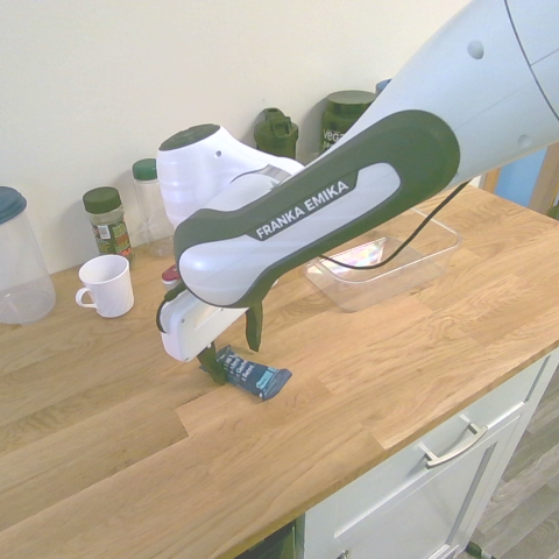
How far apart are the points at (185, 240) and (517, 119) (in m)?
0.25
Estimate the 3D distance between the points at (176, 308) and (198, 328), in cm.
4.5
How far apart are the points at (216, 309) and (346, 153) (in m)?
0.31
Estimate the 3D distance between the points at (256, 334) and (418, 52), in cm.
45.2
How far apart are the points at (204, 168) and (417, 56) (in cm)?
22.0
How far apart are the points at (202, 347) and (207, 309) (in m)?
0.06
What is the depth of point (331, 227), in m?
0.33
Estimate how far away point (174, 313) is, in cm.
52.9
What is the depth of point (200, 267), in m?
0.39
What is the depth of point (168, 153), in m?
0.46
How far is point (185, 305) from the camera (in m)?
0.53
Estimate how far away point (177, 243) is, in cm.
41.0
